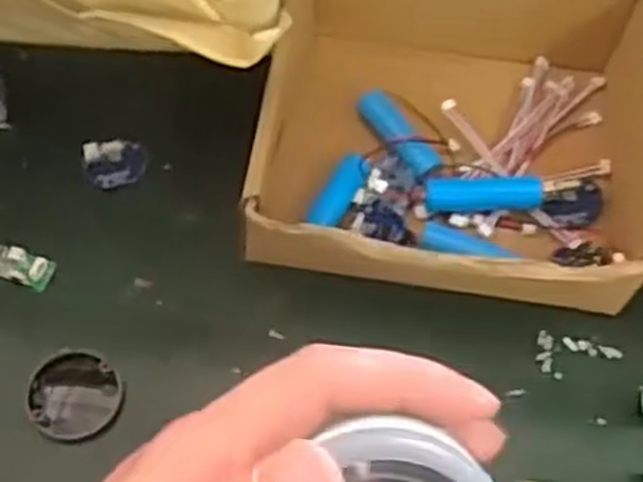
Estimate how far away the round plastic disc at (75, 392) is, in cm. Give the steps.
Edges: (26, 397), (124, 397)
Real size ≈ 4.0 cm
Apparent size = 124 − 26 = 98 px
Focal length ≈ 890 px
Distance = focal length × real size / apparent size = 890 × 4.0 / 98 = 36.3 cm
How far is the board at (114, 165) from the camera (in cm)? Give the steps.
Edges: (82, 164), (147, 164)
Real size ≈ 3.0 cm
Apparent size = 147 − 82 = 65 px
Distance = focal length × real size / apparent size = 890 × 3.0 / 65 = 41.1 cm
